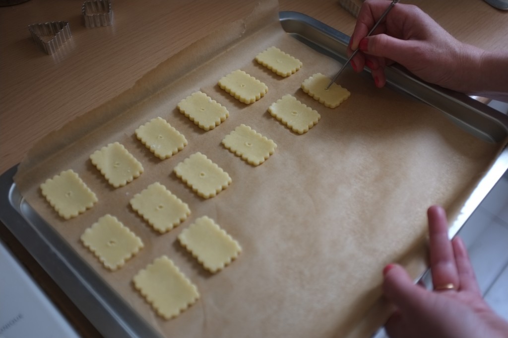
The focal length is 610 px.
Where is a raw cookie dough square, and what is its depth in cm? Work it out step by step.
Pixel: (165, 288)
Edge pixels: (144, 269), (188, 307)
Size in the image = √((188 − 144)² + (307 − 269)²) = 58 px
Physical size ≈ 4.9 cm
Depth = focal length × physical size ÷ size in the image = 610 × 4.9 ÷ 58 = 51.5 cm
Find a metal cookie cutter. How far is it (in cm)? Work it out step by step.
Pixel: (50, 31)
Edge pixels: (32, 36), (71, 34)
Size in the image = √((71 − 32)² + (36 − 34)²) = 39 px
Physical size ≈ 4.5 cm
Depth = focal length × physical size ÷ size in the image = 610 × 4.5 ÷ 39 = 70.4 cm
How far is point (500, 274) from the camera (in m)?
0.830
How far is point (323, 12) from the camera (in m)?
0.752
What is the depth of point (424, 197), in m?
0.581
